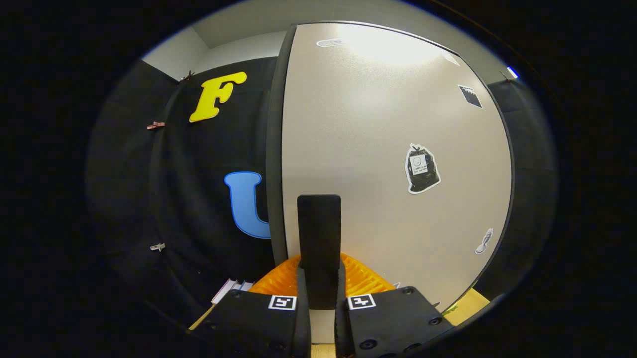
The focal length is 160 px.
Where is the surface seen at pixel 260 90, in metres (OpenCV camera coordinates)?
(-0.276, -0.489, 0.574)

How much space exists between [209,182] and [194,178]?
0.286ft

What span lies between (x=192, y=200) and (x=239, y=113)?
48.6cm

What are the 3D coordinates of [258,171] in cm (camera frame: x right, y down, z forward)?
(-25.1, -6.4, 60.3)

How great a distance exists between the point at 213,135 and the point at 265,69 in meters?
0.450

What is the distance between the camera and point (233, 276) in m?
0.583

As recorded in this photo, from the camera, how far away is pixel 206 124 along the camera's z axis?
1.800 feet

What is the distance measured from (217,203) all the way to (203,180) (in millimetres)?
131

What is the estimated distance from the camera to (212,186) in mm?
576

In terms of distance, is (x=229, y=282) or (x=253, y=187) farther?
(x=253, y=187)

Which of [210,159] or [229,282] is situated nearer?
[229,282]

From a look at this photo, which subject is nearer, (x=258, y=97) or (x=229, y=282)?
(x=229, y=282)

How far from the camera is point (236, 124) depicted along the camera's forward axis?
572 millimetres

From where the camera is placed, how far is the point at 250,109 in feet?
1.887

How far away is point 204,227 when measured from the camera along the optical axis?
0.572 m

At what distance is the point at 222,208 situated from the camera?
58.6 cm

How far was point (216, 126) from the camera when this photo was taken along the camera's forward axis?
1.831ft

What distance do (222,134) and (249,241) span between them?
53.0cm

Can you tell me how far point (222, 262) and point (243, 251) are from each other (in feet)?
0.547

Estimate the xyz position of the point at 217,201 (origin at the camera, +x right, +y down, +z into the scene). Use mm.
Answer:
(-440, 75, 582)

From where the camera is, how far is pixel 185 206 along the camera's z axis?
54.5cm
